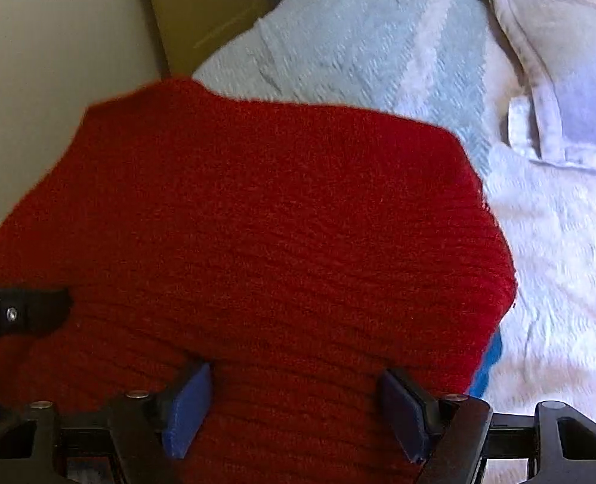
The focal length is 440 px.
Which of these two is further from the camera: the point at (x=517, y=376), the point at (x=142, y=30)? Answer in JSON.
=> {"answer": "point at (x=142, y=30)"}
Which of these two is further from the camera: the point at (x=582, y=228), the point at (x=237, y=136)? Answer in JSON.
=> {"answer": "point at (x=582, y=228)"}
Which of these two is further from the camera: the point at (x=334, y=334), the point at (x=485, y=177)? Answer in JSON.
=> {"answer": "point at (x=485, y=177)"}
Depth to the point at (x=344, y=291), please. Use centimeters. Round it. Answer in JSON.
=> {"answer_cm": 17}
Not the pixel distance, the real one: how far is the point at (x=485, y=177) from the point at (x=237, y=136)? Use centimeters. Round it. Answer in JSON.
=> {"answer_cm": 24}
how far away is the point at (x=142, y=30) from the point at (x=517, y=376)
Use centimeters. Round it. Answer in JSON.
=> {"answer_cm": 163}
